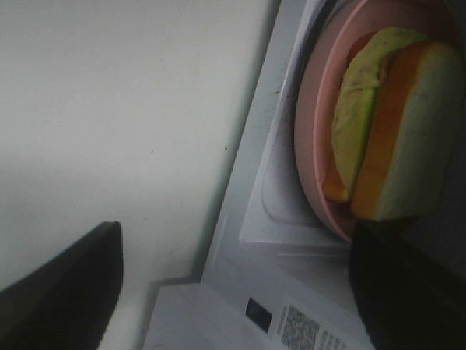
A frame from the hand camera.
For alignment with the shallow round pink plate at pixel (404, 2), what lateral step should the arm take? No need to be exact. right by 14 cm
